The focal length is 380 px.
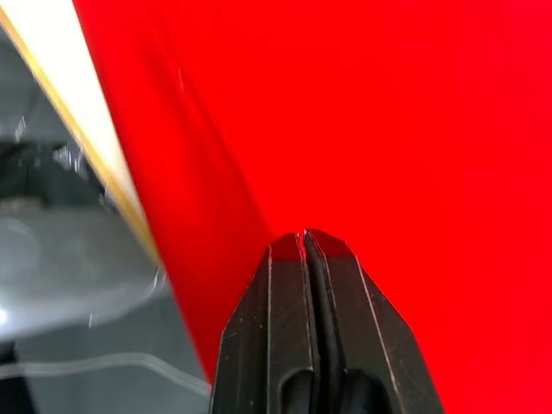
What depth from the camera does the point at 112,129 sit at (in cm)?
16.4

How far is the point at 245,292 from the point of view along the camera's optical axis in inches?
2.83

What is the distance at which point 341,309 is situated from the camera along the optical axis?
0.214 ft

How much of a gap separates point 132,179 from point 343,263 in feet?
0.365

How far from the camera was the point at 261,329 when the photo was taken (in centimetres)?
6.2

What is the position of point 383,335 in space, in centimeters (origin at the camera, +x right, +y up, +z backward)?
(1.9, -2.2, -6.5)

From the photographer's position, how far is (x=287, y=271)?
0.072 metres

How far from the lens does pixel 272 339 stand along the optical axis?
0.205ft

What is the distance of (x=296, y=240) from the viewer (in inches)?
3.46

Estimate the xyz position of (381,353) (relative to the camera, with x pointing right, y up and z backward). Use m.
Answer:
(0.017, -0.023, -0.059)

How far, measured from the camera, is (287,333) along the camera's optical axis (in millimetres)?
60

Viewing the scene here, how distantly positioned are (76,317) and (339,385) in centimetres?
32.6

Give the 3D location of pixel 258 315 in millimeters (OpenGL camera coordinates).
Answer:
(-3, -18, -64)

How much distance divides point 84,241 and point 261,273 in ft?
0.963

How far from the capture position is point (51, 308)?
0.965ft

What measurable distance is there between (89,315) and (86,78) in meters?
0.235
